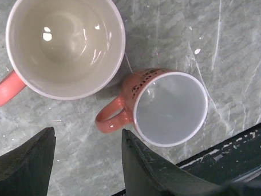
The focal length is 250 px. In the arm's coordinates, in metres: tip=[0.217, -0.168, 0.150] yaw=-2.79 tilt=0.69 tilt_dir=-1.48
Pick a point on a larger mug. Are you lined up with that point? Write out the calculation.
Larger mug: pixel (65, 37)
Spot straight below the gripper: (68, 93)
Error right in the image ≈ -0.003 m
Error up in the image ≈ 0.062 m
Image right, in the arm's axes = (cos(yaw), sin(yaw)) = (cos(-2.79), sin(-2.79)) = (-0.939, -0.344)
Image up, in the arm's axes = (-sin(yaw), cos(yaw)) = (0.344, -0.939)
Move = error right × image right + error up × image up = -0.003 × (-0.939, -0.344) + 0.062 × (0.344, -0.939) = (0.024, -0.057) m
Target = tip + move = (0.217, -0.168) + (0.024, -0.057) = (0.241, -0.225) m
Length of the move = √(0.024² + (-0.057)²) = 0.062 m
Lined up (within 0.02 m)? 0.062 ≥ 0.02, so no
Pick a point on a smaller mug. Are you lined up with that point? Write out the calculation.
Smaller mug: pixel (170, 109)
Spot straight below the gripper: (68, 93)
Error right in the image ≈ 0.104 m
Error up in the image ≈ -0.012 m
Image right, in the arm's axes = (cos(yaw), sin(yaw)) = (cos(-2.79), sin(-2.79)) = (-0.939, -0.344)
Image up, in the arm's axes = (-sin(yaw), cos(yaw)) = (0.344, -0.939)
Move = error right × image right + error up × image up = 0.104 × (-0.939, -0.344) + (-0.012) × (0.344, -0.939) = (-0.102, -0.025) m
Target = tip + move = (0.217, -0.168) + (-0.102, -0.025) = (0.115, -0.193) m
Length of the move = √((-0.102)² + (-0.025)²) = 0.105 m
Lined up (within 0.02 m)? 0.105 ≥ 0.02, so no
